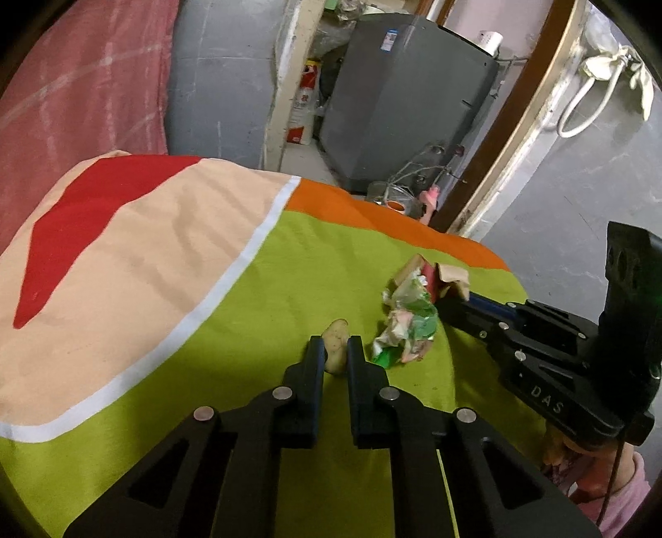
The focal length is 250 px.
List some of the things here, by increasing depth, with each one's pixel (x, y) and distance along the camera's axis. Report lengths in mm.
1. gray washing machine: [406, 84]; 687 mm
2. pink plastic object: [429, 198]; 944 mm

